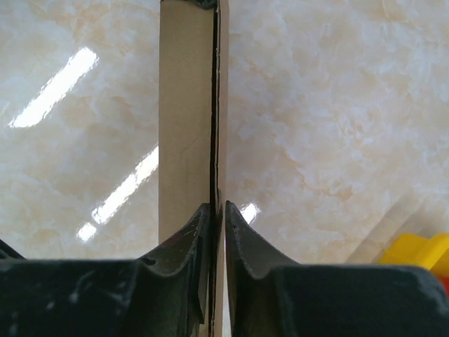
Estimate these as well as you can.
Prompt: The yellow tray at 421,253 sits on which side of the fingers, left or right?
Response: right

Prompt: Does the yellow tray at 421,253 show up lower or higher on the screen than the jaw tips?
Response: lower

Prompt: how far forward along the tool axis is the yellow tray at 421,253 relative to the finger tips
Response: 0.029 m

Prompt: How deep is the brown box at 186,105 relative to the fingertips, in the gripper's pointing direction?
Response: 0.042 m

